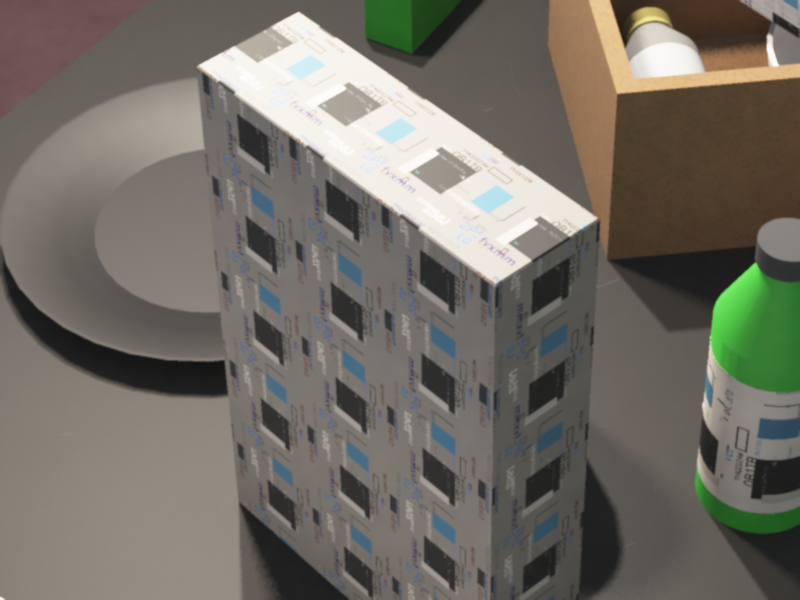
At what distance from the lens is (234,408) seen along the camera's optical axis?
3.728 ft

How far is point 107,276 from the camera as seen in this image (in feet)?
4.283

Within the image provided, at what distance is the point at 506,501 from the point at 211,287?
1.173 feet

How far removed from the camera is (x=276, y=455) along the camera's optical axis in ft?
3.691

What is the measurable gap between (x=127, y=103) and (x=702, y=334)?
37.7 cm

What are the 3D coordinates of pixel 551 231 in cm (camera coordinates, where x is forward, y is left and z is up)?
(91.4, -5.9, 2.7)

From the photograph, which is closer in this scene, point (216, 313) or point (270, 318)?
point (270, 318)

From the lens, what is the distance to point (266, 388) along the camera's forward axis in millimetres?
1097

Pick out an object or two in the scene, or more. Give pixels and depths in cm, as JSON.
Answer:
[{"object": "box", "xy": [396, 329], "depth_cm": 97.0}]

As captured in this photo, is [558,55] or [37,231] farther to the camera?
[558,55]

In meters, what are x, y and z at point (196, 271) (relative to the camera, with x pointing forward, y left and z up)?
(1.308, 0.114, 0.016)

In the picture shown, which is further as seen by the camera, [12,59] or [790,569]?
[12,59]

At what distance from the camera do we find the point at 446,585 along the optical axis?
1051 millimetres

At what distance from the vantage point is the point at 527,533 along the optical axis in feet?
3.331

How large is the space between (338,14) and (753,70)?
1.106ft

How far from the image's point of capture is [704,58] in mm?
1442

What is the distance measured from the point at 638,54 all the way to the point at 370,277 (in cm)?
45.7

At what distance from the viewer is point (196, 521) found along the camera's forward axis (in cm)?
118.0
